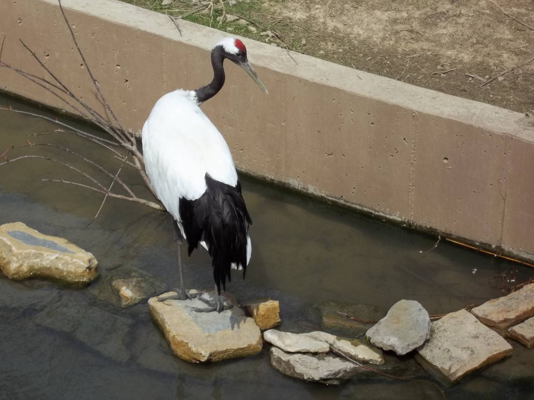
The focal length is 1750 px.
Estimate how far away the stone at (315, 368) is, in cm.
643.6
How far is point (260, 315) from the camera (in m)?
6.76
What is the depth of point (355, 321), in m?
6.75
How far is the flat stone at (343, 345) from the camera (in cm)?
664.0
